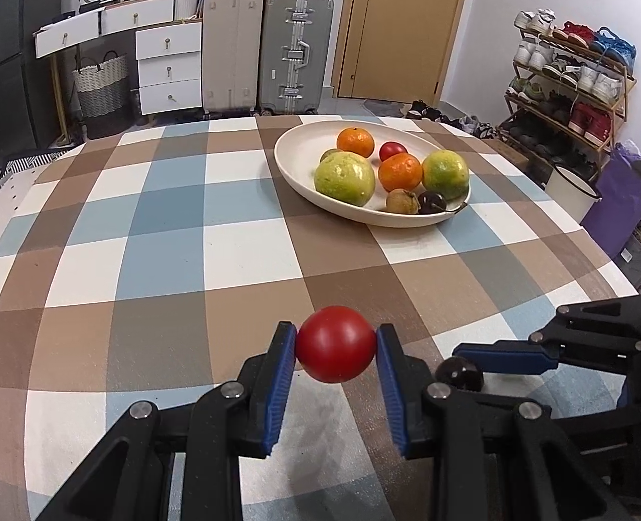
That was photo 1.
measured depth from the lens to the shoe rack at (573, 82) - 86 cm
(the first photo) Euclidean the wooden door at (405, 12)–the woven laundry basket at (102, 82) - 199 cm
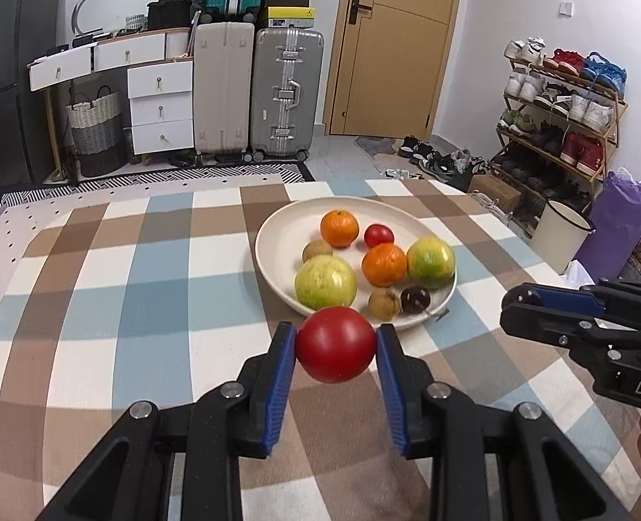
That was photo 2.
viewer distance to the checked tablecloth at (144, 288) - 26 cm
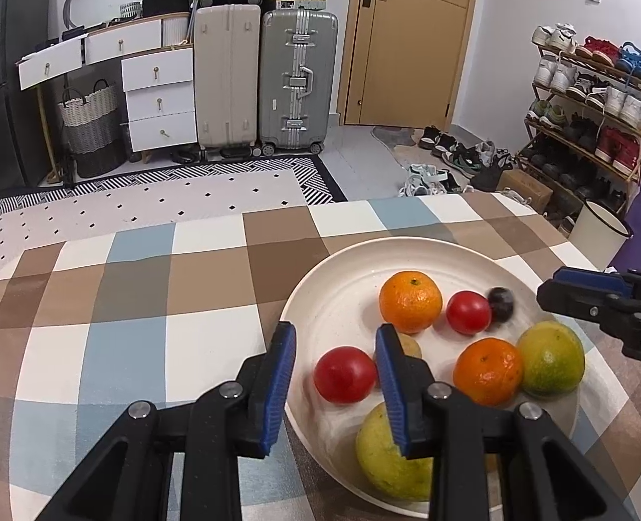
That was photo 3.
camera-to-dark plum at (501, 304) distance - 19 cm
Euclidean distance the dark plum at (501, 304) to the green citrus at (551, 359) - 7 cm
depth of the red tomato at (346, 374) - 14 cm
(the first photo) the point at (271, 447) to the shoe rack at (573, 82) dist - 163 cm
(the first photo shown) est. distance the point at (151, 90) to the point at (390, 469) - 174 cm
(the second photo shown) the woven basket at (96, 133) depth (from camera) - 121 cm
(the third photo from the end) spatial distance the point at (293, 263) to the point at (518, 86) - 174 cm
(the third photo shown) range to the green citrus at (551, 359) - 13 cm
